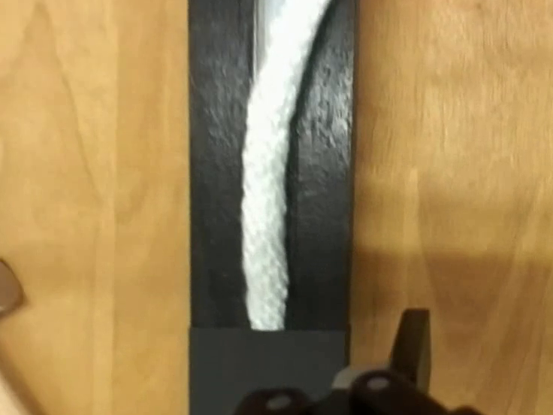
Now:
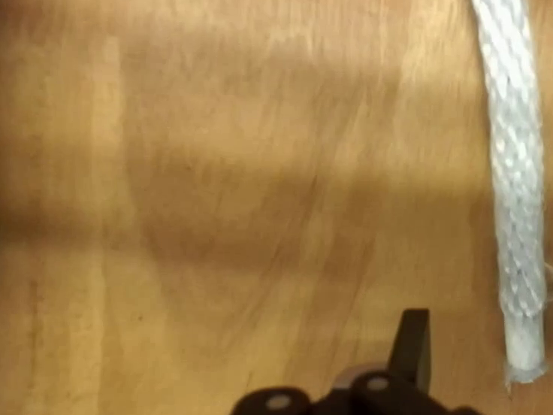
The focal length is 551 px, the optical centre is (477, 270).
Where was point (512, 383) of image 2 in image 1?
out of view
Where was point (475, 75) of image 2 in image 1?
out of view
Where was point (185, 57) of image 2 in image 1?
[448, 174]
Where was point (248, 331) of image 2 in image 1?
[482, 323]
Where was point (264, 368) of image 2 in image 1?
[491, 345]
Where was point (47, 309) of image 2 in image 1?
[381, 314]
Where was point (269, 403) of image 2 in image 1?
on the gripper
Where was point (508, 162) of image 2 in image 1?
out of view
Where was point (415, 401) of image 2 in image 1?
on the gripper
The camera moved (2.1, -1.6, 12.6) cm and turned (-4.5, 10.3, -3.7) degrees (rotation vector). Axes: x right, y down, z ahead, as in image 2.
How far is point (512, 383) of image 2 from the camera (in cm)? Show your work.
Match in image 1: out of view, so can't triangulate
Depth by eye ≈ 20.3 cm
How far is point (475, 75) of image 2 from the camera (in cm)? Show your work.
Match in image 1: out of view, so can't triangulate
Depth by eye ≈ 18.0 cm
